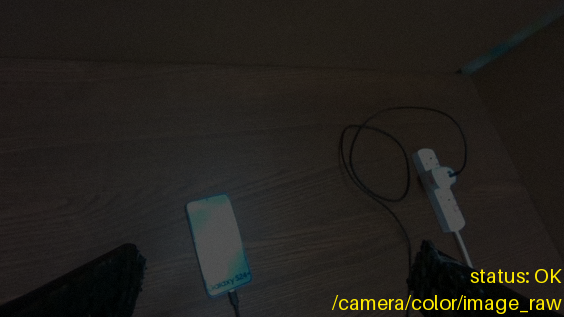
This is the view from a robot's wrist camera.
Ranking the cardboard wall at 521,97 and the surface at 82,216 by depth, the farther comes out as the cardboard wall at 521,97.
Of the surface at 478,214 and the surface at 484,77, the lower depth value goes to the surface at 478,214.
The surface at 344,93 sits 729 millimetres from the camera.
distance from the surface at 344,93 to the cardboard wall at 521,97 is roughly 587 millimetres
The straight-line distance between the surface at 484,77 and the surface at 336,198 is 754 millimetres.
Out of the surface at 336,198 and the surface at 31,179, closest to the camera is the surface at 31,179.
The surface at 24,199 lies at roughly 412 millimetres from the camera.
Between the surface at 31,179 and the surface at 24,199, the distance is 31 millimetres.
